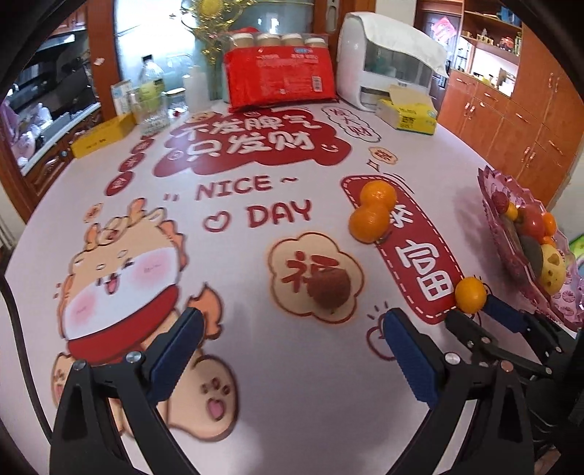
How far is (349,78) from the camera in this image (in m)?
0.45

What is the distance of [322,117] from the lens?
43.1cm

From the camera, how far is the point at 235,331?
0.505 ft

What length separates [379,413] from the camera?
0.12 m

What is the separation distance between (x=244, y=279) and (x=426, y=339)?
14.3 cm

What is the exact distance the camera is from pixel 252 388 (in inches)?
5.08

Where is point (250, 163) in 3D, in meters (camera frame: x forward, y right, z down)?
(0.292, -0.055, -0.116)

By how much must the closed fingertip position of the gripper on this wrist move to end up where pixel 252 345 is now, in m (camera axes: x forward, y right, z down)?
(0.018, -0.027, 0.035)

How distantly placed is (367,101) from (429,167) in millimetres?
281

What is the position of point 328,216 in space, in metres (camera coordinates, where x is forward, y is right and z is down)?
(0.232, 0.040, -0.033)

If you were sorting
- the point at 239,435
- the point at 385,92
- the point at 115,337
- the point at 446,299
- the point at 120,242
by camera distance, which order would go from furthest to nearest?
the point at 385,92, the point at 120,242, the point at 446,299, the point at 115,337, the point at 239,435

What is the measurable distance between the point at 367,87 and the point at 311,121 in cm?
20.5

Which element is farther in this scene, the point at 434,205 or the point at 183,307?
the point at 434,205

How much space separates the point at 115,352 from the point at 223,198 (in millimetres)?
196

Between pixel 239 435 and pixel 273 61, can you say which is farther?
pixel 273 61

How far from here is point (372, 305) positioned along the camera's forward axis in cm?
17.1

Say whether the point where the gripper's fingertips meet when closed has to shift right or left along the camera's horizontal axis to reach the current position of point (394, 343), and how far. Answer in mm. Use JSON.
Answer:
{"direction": "right", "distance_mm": 51}

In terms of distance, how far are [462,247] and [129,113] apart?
2.503 ft

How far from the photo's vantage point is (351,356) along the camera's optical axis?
5.74 inches

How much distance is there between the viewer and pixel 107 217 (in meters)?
0.22

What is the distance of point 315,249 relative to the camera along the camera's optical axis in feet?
0.67

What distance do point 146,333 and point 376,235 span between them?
0.21 meters

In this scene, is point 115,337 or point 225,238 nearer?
point 115,337

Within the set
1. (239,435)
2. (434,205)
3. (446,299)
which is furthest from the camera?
(434,205)

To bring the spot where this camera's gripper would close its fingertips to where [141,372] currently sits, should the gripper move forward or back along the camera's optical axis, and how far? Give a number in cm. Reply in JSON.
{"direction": "back", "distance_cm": 7.3}

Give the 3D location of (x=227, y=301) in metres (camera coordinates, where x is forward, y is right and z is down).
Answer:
(0.168, -0.049, 0.042)

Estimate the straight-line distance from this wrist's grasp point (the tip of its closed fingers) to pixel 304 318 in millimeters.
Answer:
39
